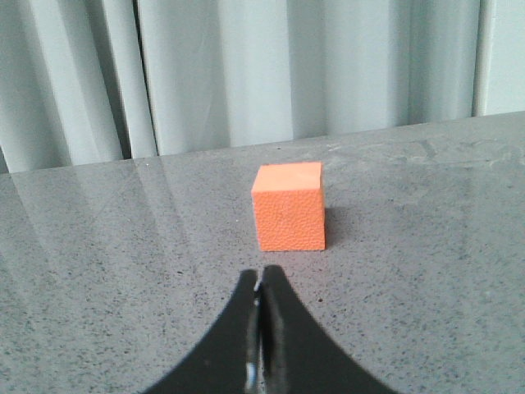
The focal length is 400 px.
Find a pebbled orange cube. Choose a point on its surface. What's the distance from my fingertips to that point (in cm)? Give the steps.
Where the fingertips would meet: at (270, 298), depth ~ 11.7 cm
Pebbled orange cube: at (287, 190), depth ~ 33.6 cm
Ahead = object depth - fingertip depth = 33.6 - 11.7 = 21.9 cm
Right of the fingertips ~ 2.0 cm
Down from the fingertips ~ -2.9 cm
Distance = sqrt(ahead**2 + right**2 + down**2) = sqrt(21.9**2 + 2.0**2 + (-2.9)**2) = 22.2 cm
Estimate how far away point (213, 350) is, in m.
0.073
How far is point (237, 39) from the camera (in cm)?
61.8
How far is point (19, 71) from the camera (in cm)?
66.1
